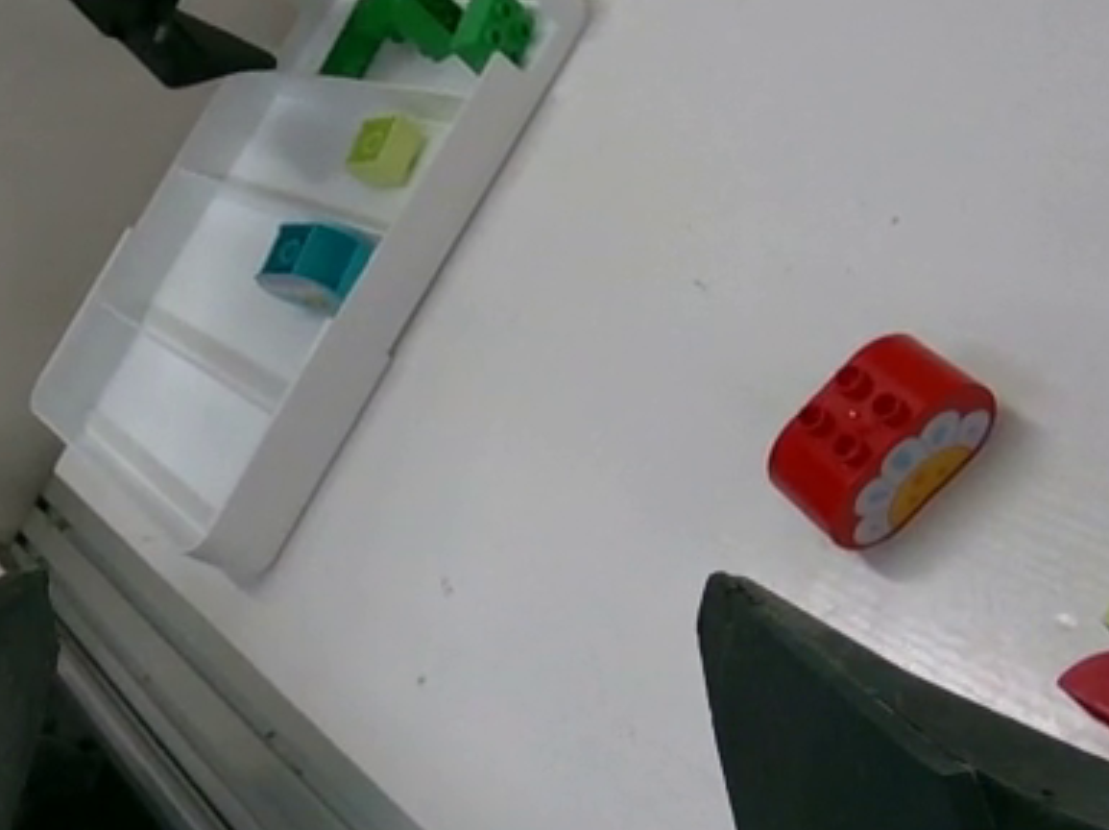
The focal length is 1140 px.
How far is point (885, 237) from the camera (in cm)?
39.8
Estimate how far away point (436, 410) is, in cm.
52.6
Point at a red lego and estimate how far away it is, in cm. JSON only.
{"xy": [900, 419], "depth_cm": 32.5}
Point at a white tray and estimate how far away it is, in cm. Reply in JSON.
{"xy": [214, 393], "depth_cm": 66.3}
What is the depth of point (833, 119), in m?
0.435
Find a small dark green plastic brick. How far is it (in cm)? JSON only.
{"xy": [496, 24], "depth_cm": 57.1}
